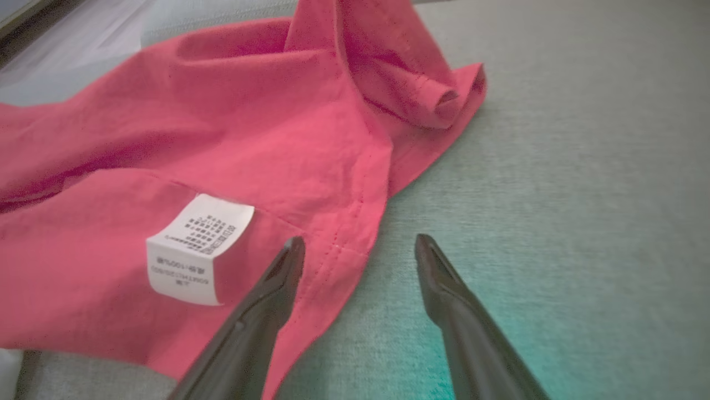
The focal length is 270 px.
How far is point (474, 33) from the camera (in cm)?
21.3
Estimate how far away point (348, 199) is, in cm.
12.8
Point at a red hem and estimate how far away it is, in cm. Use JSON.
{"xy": [344, 254], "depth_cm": 11.4}
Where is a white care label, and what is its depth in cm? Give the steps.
Pixel: (197, 247)
Edges: (173, 298), (212, 196)
Span in the image = √((212 - 173)² + (298 - 196)²) = 109 px
Actual span ≈ 4.4 cm
Depth = focal length × actual span / span in the image = 270 × 4.4 / 109 = 10.9 cm
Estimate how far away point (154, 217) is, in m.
0.13
